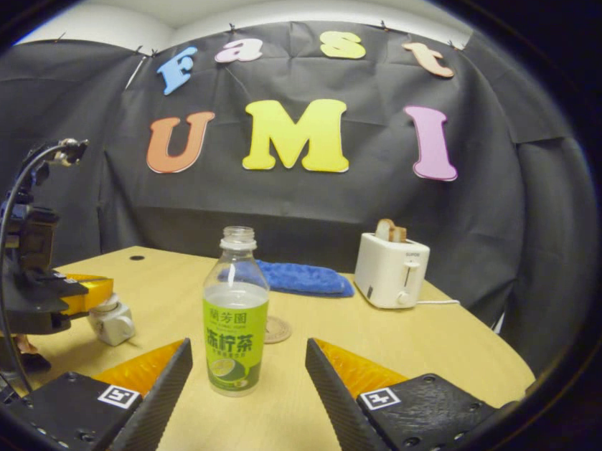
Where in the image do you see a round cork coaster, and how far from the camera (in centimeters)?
[278, 330], 34.6 centimeters

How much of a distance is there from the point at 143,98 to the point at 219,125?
0.629 metres

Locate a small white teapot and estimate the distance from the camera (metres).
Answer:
(113, 322), 0.204 metres

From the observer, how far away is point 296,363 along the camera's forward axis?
25.8 cm

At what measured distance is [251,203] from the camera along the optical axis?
0.749 metres

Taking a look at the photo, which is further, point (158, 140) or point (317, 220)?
point (158, 140)

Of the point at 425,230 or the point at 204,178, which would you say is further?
the point at 204,178

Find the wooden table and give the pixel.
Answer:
(259, 436)

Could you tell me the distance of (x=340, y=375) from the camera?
3.57 inches

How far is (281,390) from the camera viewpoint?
0.201 metres

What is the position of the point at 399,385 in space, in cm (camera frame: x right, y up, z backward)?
(4.8, -7.4, -6.9)

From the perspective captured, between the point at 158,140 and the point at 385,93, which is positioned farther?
the point at 158,140

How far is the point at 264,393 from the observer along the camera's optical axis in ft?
0.625

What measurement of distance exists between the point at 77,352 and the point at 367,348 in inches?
17.43

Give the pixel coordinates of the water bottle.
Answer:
[236, 312]

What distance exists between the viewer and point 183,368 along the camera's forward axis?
9.6cm

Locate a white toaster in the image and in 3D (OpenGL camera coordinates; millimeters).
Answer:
(390, 270), at (194, -103, -455)

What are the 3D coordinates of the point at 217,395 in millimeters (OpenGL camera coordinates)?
(-79, -212, -174)

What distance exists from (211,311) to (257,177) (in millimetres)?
641

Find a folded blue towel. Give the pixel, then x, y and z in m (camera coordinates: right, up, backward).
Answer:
(303, 278), at (0.008, -0.152, -0.572)

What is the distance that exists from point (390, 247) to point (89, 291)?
0.521 m

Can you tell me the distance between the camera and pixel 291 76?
2.430 ft

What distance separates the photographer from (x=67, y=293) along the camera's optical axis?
5.17 inches
